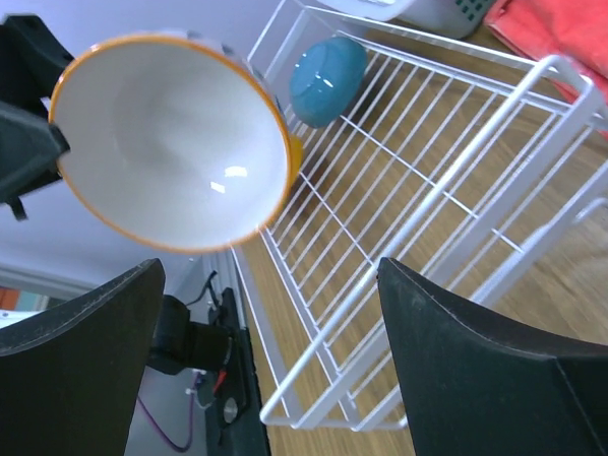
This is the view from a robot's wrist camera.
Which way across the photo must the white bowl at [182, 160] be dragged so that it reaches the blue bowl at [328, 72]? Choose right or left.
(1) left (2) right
(2) right
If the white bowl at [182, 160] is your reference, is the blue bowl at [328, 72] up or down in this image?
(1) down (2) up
(2) up
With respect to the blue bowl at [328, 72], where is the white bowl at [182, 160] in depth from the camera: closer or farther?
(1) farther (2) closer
(2) closer
